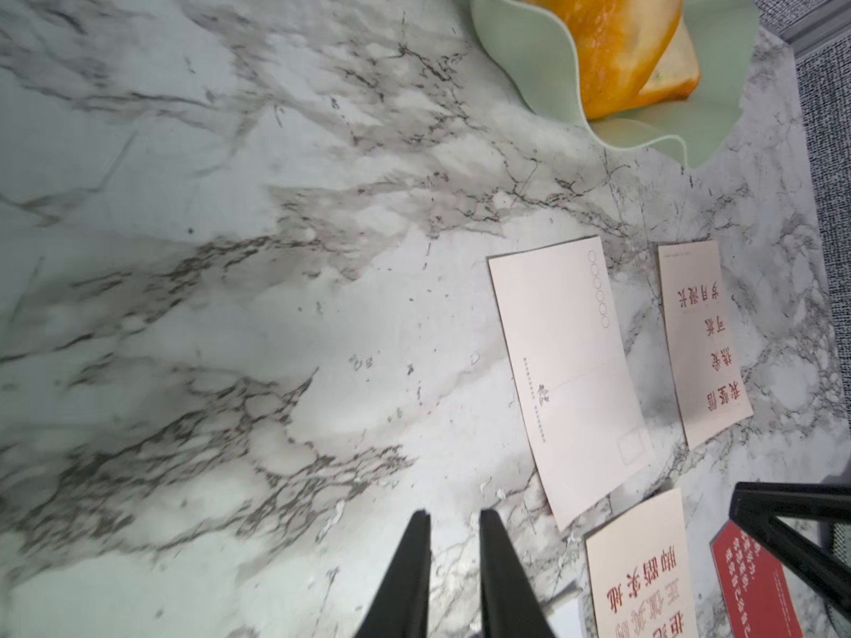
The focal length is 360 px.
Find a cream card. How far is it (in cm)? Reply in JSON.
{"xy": [552, 291], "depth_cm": 20.7}
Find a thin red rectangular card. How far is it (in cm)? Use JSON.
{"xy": [754, 588], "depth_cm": 28.9}
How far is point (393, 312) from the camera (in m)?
0.160
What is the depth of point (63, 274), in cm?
11.0
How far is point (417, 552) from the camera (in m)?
0.077
